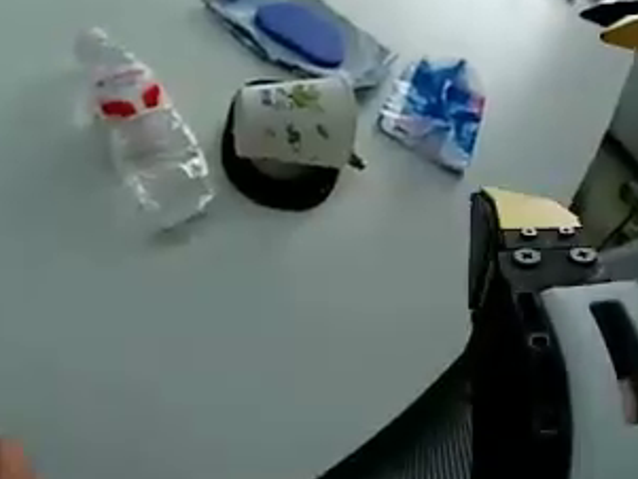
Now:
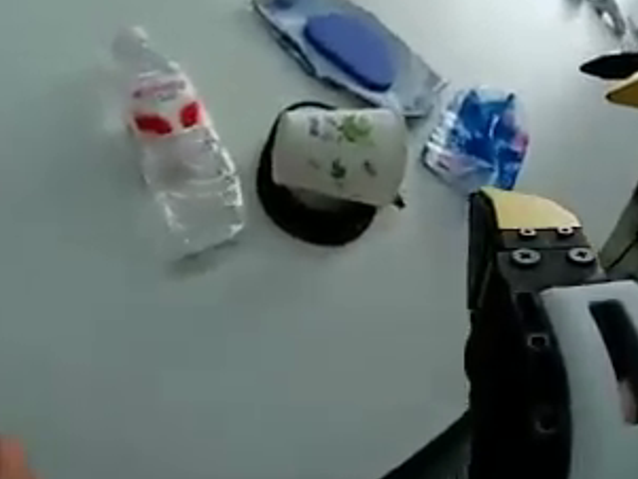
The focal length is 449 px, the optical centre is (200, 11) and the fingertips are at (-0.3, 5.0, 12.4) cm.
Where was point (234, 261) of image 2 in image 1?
[206, 232]
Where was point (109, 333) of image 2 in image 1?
[96, 309]
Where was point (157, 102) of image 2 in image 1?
[120, 89]
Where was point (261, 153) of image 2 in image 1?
[223, 131]
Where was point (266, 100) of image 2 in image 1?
[224, 86]
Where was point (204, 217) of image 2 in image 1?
[174, 192]
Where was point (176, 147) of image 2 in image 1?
[142, 129]
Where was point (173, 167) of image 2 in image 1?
[141, 149]
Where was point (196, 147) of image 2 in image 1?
[160, 127]
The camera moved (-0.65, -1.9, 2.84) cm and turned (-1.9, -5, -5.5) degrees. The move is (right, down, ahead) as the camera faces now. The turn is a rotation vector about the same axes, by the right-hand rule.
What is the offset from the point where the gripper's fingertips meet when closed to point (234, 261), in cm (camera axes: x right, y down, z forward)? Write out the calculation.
In image 1: (206, 232)
Lens distortion: too large to triangulate
Depth ≈ 26.5 cm
Right of the camera ≈ 2.2 cm
Down from the camera ≈ 16.6 cm
Offset = (right, down, depth) - fingertips = (2.2, 16.6, 26.5) - (-0.3, 5.0, 12.4) = (2.5, 11.6, 14.1) cm
Between the fingers? no
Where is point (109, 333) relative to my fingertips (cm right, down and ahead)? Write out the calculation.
In image 1: (96, 309)
Lens distortion: too large to triangulate
Depth ≈ 21.0 cm
Right of the camera ≈ -5.4 cm
Down from the camera ≈ 18.9 cm
Offset = (right, down, depth) - fingertips = (-5.4, 18.9, 21.0) - (-0.3, 5.0, 12.4) = (-5.1, 13.9, 8.6) cm
Between the fingers? no
